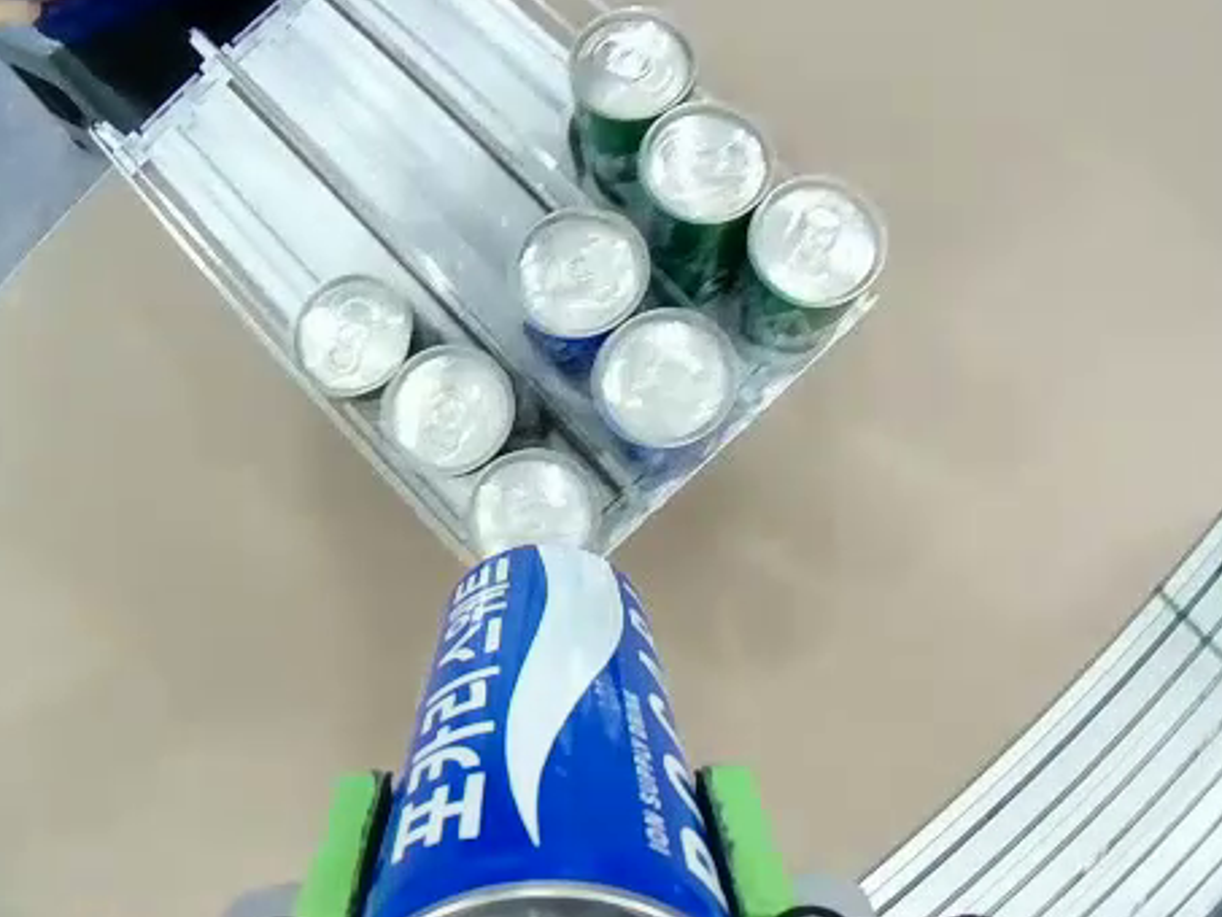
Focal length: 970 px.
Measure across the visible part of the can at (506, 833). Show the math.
Physical size ≈ 4.1 cm
Opposite edges: (386, 828), (707, 843)
Size in the image = √((707 − 386)² + (843 − 828)²) = 321 px
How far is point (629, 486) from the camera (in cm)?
48.2
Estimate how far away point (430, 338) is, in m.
0.42
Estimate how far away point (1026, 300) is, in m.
0.48
